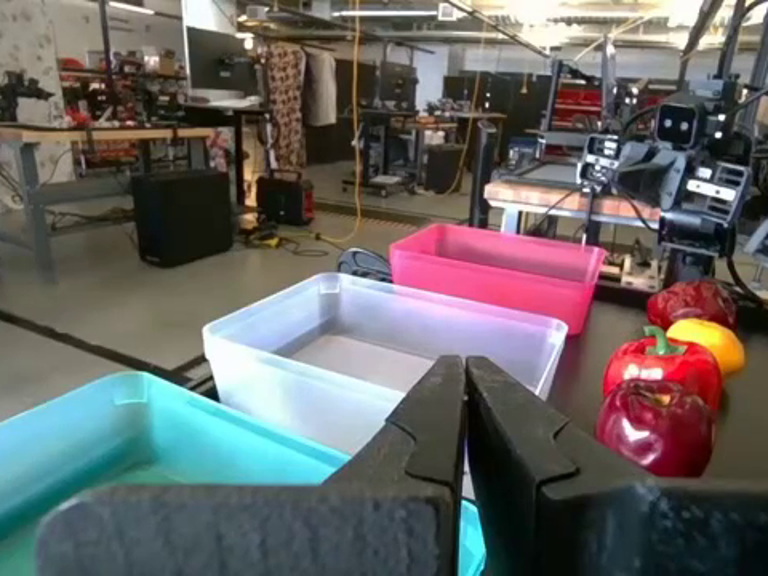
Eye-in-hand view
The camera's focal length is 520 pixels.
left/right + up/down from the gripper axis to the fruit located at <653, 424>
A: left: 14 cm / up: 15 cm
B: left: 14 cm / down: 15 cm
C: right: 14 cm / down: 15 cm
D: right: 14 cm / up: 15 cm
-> C
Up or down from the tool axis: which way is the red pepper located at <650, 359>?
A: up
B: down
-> B
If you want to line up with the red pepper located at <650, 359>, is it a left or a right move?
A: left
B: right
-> B
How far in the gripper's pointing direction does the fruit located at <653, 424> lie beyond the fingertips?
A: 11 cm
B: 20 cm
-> B
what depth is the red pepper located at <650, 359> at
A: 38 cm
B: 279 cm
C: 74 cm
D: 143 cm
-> A
